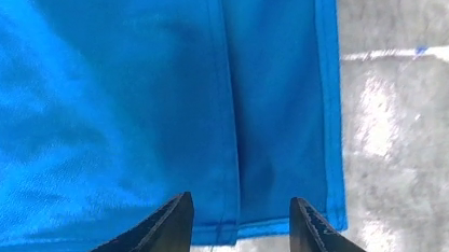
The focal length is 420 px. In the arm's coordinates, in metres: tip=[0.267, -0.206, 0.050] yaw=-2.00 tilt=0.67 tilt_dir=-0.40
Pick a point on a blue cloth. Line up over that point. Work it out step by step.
Blue cloth: at (123, 53)
Where the gripper would land: (247, 178)
Gap right in the picture ≈ -0.051 m
Gap up in the picture ≈ 0.054 m
Picture right, in the arm's axes = (cos(yaw), sin(yaw)) = (cos(-2.00), sin(-2.00)) = (-0.416, -0.909)
Picture up, in the arm's axes = (-sin(yaw), cos(yaw)) = (0.909, -0.416)
Move = gap right × picture right + gap up × picture up = -0.051 × (-0.416, -0.909) + 0.054 × (0.909, -0.416) = (0.070, 0.024) m
Target = tip + move = (0.267, -0.206) + (0.070, 0.024) = (0.337, -0.182) m
Length of the move = √(0.070² + 0.024²) = 0.074 m
Already lined up (within 0.02 m)? 0.074 ≥ 0.02, so no
